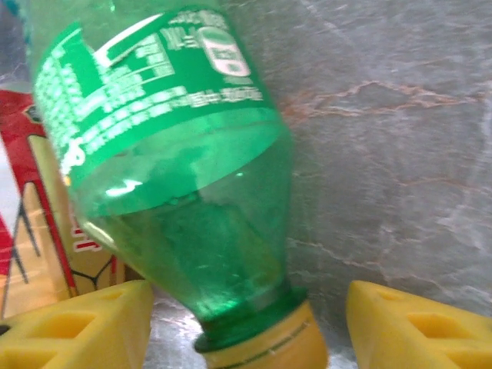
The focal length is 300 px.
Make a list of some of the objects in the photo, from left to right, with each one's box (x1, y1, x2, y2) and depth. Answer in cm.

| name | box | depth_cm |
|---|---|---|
| red and yellow package | [0, 90, 125, 318] | 8.4 |
| green plastic bottle | [25, 0, 327, 369] | 6.0 |

